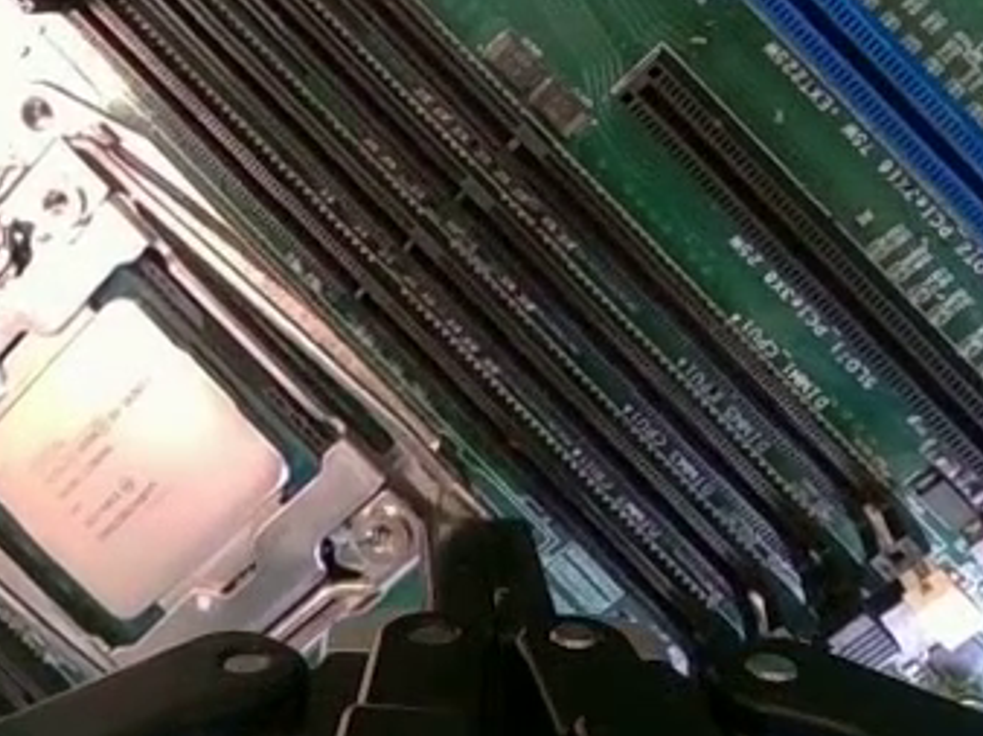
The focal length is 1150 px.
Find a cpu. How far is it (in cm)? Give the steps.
Position in the image: (135, 452)
Edges: (42, 379), (213, 550)
Apparent size = √((213 - 42)² + (550 - 379)²) = 242 px
Real size ≈ 3.7 cm
Depth = focal length · real size / apparent size = 1150 · 3.7 / 242 = 17.6 cm
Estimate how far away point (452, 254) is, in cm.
16.1
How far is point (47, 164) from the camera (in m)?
0.17
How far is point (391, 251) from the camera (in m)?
0.16
